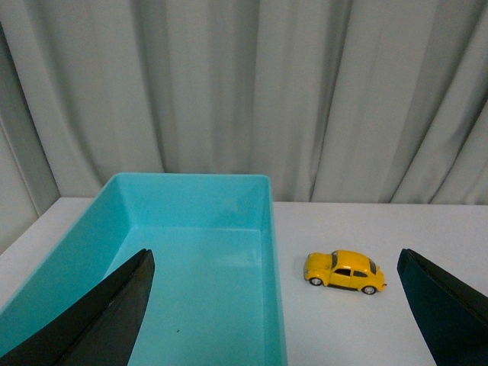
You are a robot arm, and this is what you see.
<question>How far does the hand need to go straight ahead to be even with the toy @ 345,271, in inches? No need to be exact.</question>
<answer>8</answer>
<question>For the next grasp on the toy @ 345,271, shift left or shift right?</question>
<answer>right</answer>
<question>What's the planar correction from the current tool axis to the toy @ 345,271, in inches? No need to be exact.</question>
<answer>5 to the right / 9 down</answer>
